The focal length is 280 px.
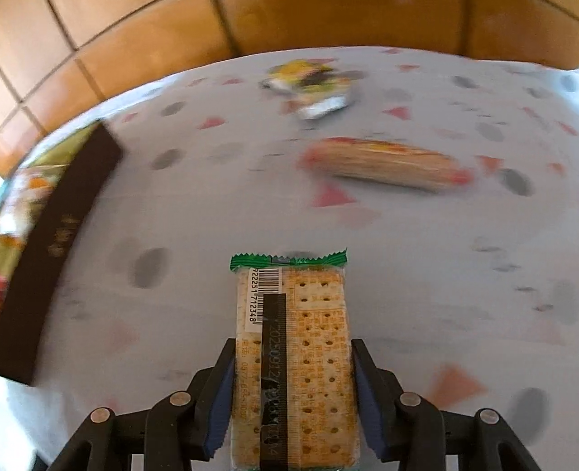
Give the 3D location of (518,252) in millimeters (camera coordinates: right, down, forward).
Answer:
(142, 5, 129)

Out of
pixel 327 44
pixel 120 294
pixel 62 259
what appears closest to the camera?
pixel 120 294

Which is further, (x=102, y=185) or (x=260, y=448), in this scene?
(x=102, y=185)

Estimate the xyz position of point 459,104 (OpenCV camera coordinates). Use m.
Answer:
(0.172, -0.141, 0.225)

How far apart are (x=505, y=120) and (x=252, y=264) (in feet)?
0.934

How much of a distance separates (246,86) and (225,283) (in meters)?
0.261

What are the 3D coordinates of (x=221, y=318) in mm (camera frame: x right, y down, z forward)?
(-37, 44, 143)

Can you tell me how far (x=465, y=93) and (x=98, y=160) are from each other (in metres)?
0.401

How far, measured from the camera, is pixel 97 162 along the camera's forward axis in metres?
0.234

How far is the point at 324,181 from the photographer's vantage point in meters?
0.188

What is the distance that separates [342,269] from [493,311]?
8.8 cm

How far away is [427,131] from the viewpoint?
0.672 feet

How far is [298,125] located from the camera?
0.235 meters

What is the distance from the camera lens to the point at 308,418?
0.083 meters

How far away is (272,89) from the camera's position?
0.948 ft

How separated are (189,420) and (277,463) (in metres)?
0.037

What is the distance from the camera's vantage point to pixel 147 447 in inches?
1.86

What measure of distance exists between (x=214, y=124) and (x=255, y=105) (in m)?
0.047

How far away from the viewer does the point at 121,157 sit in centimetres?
27.0

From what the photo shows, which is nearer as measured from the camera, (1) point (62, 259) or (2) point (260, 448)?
(2) point (260, 448)

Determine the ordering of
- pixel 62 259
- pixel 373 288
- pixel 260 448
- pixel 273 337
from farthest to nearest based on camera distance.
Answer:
pixel 62 259, pixel 373 288, pixel 273 337, pixel 260 448

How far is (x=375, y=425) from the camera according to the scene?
2.56 inches

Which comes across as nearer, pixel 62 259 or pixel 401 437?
pixel 401 437
